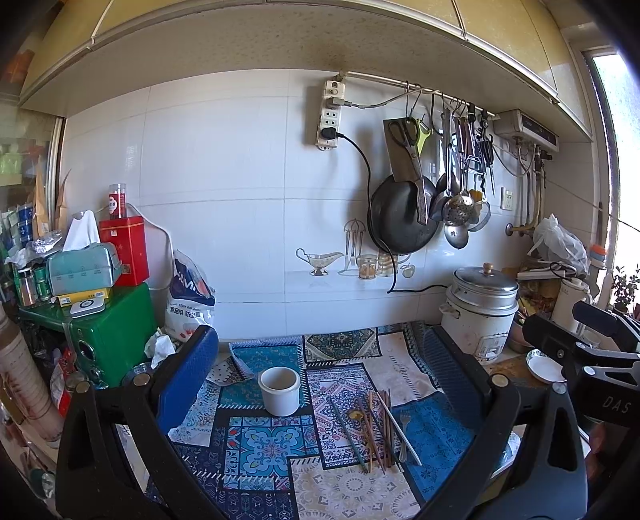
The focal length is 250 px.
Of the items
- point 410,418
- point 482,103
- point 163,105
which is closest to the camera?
point 410,418

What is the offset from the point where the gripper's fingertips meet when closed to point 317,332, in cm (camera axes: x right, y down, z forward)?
(-1.0, 20.1, 61.8)

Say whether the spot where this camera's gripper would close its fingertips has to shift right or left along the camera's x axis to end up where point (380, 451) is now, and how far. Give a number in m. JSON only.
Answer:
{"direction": "right", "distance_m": 0.122}

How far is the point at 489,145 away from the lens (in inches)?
23.57

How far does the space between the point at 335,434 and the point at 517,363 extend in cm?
62.4

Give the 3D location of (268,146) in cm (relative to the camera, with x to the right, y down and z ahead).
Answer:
(-13.9, -29.5, 59.8)

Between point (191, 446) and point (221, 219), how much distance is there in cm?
57.1

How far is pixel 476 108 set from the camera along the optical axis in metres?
0.57

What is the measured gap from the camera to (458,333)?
0.63m

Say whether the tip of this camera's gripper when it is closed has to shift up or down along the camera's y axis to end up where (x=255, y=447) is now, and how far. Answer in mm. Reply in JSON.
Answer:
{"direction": "down", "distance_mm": 353}

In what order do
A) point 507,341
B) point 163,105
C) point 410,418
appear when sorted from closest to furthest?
point 410,418, point 163,105, point 507,341

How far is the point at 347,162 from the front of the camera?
25.15 inches

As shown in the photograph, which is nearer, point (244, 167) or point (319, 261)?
point (244, 167)

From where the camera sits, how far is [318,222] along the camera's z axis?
66.9 cm

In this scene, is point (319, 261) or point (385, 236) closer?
point (385, 236)

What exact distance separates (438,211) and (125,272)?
0.90 meters

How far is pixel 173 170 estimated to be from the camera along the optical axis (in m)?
0.57

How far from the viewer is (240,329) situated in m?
0.71

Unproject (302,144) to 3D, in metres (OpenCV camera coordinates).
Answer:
(-0.049, -0.302, 0.610)

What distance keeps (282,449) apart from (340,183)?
2.174 ft

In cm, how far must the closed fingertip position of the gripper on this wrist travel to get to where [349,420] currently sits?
48.3

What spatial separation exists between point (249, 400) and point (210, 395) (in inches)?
4.06

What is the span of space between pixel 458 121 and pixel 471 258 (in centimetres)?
47.9

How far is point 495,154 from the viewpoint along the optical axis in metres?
0.70

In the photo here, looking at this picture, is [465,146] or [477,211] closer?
[465,146]

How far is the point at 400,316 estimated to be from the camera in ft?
2.57

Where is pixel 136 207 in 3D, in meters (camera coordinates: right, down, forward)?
(-0.546, -0.148, 0.568)
